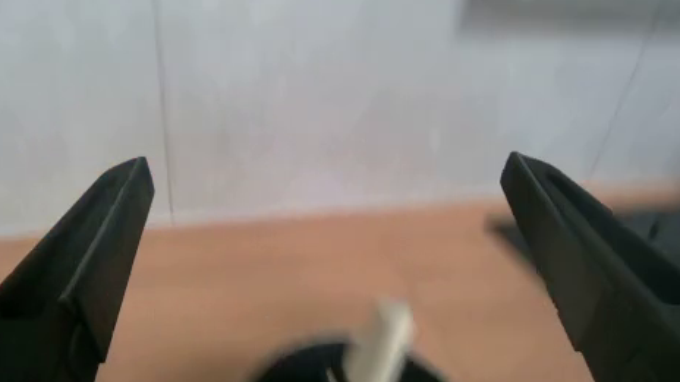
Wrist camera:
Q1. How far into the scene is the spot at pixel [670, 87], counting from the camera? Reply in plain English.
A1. The spot at pixel [670, 87] is at a depth of 91.2cm.

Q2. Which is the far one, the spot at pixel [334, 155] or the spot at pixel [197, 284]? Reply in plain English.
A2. Between the spot at pixel [197, 284] and the spot at pixel [334, 155], the one that lies farther from the camera is the spot at pixel [334, 155].

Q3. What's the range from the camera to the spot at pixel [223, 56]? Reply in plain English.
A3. In camera coordinates, the spot at pixel [223, 56] has a depth of 64.6cm.

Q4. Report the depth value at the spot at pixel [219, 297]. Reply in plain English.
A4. The picture puts the spot at pixel [219, 297] at a depth of 59.2cm.

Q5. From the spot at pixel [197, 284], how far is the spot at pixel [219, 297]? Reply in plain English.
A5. The actual distance between the spot at pixel [197, 284] and the spot at pixel [219, 297] is close to 3.8cm.

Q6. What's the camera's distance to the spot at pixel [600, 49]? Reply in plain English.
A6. Seen from the camera, the spot at pixel [600, 49] lies at a depth of 85.8cm.

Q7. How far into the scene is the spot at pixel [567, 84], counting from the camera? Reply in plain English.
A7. Relative to the camera, the spot at pixel [567, 84] sits at a depth of 87.3cm.

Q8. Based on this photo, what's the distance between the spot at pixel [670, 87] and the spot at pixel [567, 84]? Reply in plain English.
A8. A string stretched from the spot at pixel [670, 87] to the spot at pixel [567, 84] would measure 20.0cm.

